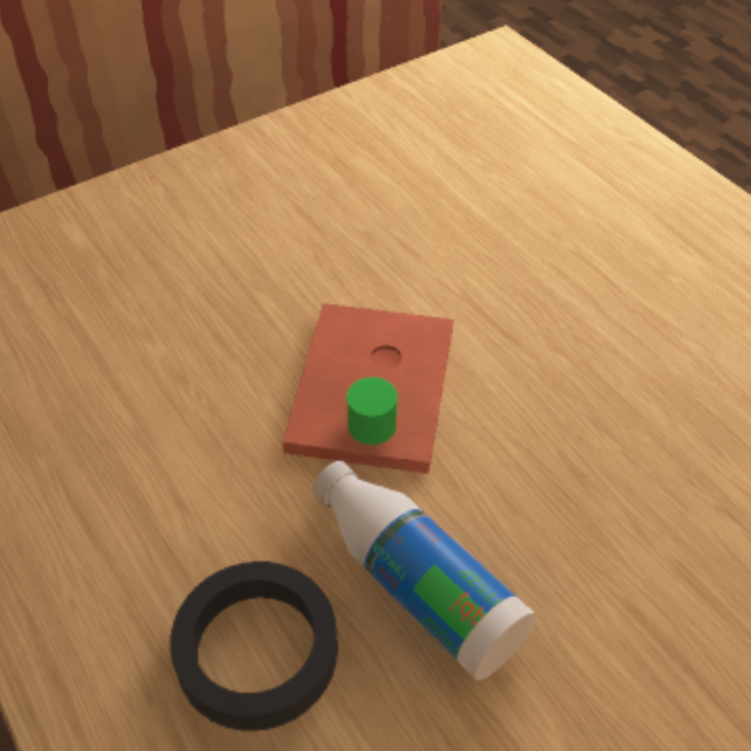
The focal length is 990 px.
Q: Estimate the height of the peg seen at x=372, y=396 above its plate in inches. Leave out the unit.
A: 1.3
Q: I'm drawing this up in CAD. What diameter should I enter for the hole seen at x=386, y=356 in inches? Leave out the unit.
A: 1.0
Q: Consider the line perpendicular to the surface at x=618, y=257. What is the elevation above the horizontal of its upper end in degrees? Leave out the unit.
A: 90
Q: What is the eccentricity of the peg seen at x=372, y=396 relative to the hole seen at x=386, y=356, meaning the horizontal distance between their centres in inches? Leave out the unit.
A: 2.7
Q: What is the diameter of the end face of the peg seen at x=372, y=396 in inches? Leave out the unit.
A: 1.4
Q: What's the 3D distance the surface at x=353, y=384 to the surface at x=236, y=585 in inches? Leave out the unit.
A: 6.6
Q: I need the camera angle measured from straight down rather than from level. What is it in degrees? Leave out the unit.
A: 41
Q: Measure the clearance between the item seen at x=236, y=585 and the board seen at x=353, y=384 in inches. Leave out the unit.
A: 4.1
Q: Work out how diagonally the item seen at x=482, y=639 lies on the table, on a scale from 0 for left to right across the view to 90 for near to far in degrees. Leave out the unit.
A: 48
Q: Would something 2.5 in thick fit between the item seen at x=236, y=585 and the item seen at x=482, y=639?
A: No.
